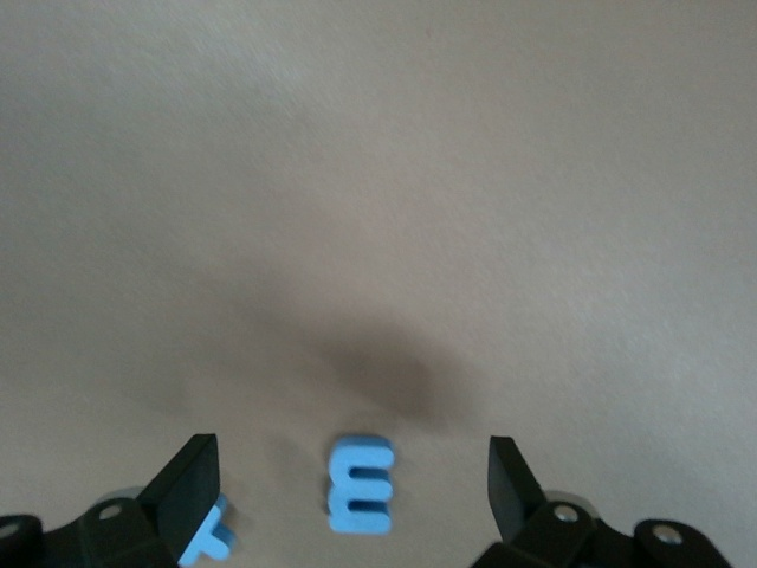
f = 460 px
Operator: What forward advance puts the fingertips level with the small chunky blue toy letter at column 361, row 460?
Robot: 0.5 cm
